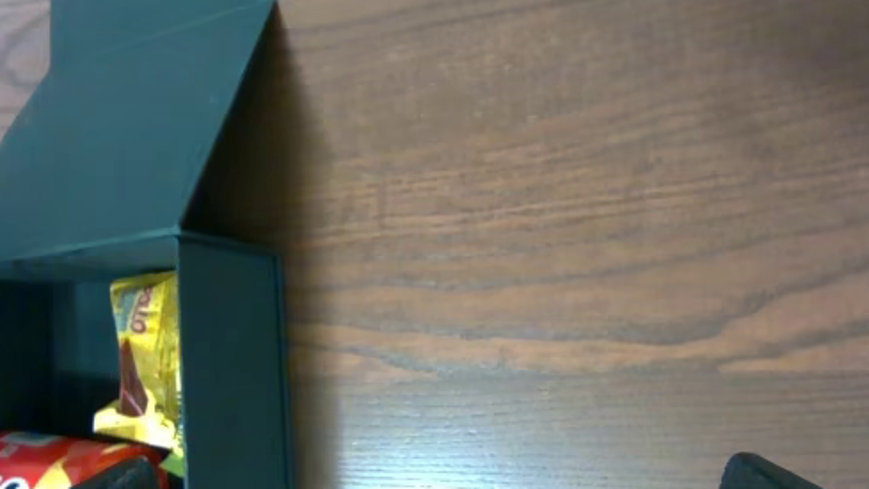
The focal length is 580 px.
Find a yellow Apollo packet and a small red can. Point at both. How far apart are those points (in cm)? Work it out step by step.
Yellow Apollo packet: at (143, 416), depth ~ 32.9 cm
Small red can: at (20, 466), depth ~ 32.4 cm
Gap in the image plane ~ 7.3 cm
Depth gap = 32.9 - 32.4 = 0.5 cm
Distance = sqrt(gap in the image plane**2 + depth gap**2) = sqrt(7.3**2 + 0.5**2) = 7.3 cm
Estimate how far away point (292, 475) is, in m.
0.334
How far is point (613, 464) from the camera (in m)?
0.277
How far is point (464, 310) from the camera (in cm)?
30.8
